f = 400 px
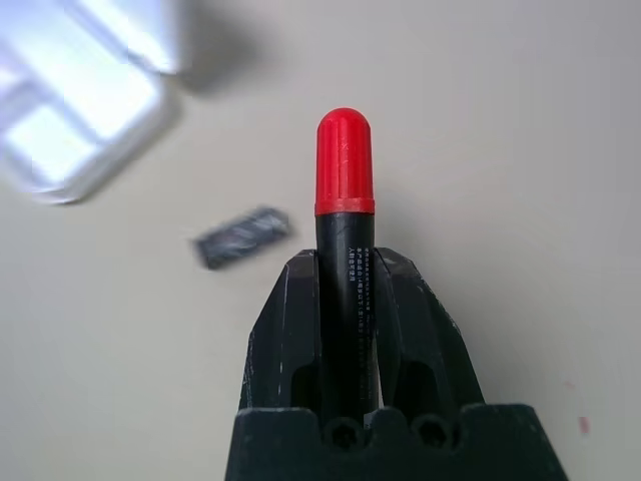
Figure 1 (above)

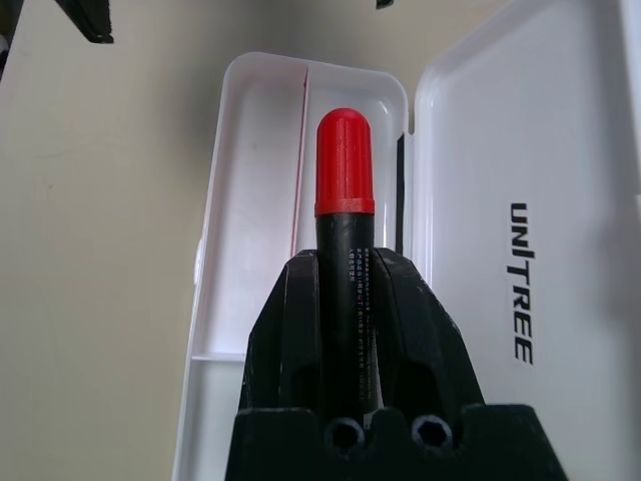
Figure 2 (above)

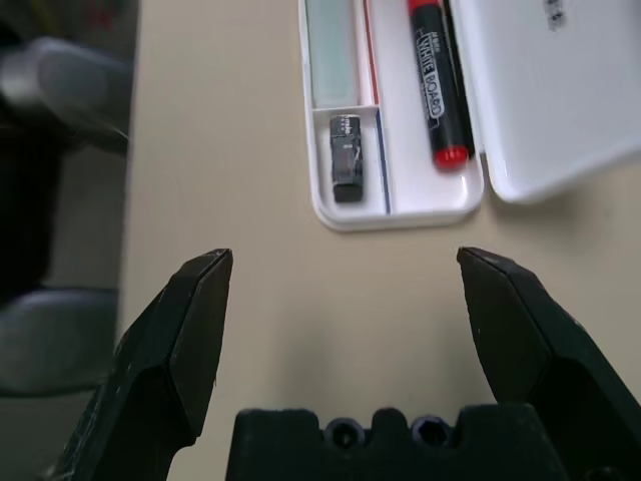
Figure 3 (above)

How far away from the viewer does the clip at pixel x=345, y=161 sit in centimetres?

20.5

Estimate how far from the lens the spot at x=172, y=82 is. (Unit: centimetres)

22.5

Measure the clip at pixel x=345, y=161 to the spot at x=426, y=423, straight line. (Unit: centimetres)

15.9

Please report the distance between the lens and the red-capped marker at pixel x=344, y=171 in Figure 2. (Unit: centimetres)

11.4

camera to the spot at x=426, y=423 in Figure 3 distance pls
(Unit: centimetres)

6.2

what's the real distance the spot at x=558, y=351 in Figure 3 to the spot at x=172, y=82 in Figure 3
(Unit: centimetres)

22.6

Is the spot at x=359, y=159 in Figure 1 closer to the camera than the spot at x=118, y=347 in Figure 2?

yes

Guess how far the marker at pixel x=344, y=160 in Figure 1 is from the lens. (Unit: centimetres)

11.7

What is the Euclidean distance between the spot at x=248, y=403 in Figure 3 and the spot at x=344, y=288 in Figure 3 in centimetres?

7.2

